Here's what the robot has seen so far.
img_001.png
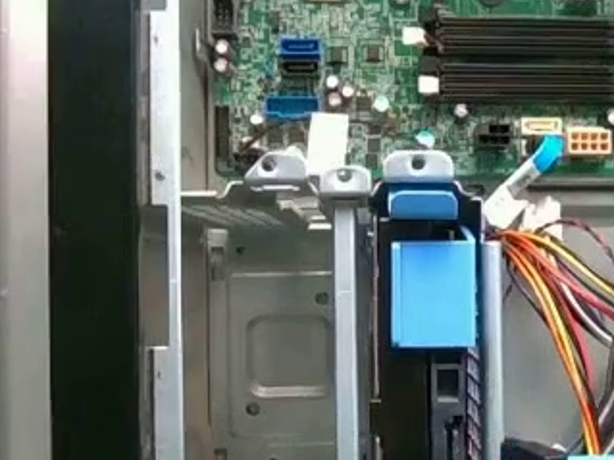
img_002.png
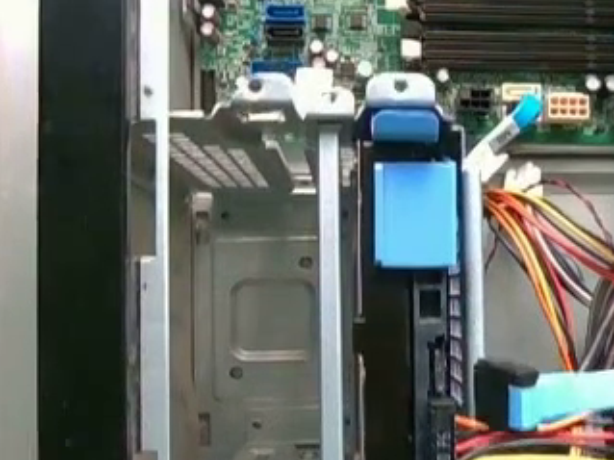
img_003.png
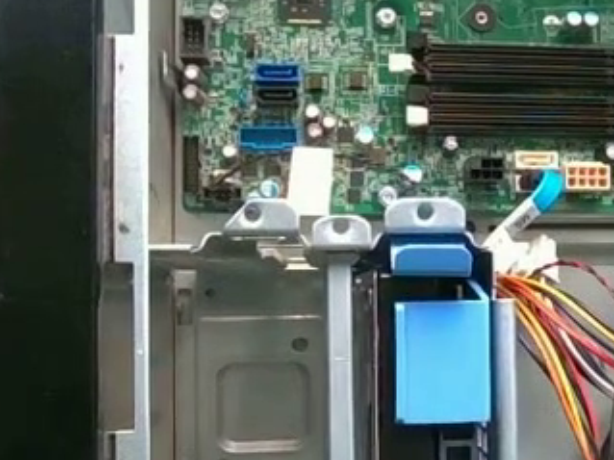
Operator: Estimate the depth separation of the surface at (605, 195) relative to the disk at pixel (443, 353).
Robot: 14.3 cm
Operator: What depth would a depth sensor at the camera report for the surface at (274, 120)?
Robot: 30.9 cm
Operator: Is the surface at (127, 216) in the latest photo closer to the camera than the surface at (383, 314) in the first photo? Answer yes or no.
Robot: yes
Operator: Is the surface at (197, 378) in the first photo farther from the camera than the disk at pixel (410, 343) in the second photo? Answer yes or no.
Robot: yes
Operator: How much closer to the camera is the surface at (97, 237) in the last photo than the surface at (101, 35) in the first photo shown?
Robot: 2.8 cm
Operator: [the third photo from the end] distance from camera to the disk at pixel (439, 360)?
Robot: 18.9 cm
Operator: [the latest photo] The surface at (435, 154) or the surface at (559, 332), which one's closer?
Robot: the surface at (559, 332)
